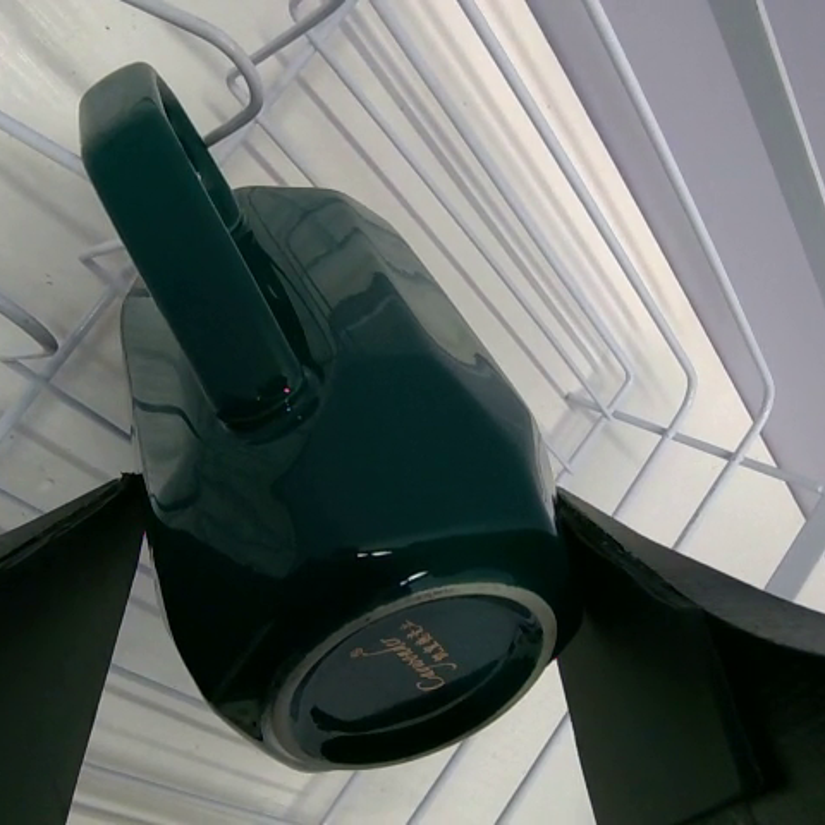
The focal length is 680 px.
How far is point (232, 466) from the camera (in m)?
0.101
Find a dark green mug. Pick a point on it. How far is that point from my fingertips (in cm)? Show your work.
Where the fingertips would meet: pixel (336, 497), depth: about 14.9 cm
Dark green mug: pixel (368, 592), depth: about 8.8 cm
Ahead = object depth - fingertip depth = 8.8 - 14.9 = -6.1 cm
Right of the fingertips: about 0.7 cm
Down from the fingertips: about 0.5 cm
Straight-line distance = sqrt(ahead^2 + right^2 + down^2) = sqrt((-6.1)^2 + 0.7^2 + 0.5^2) = 6.2 cm
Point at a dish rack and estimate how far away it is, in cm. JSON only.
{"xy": [432, 110], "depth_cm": 23.4}
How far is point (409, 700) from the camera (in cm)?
10.9
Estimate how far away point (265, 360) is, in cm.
9.9
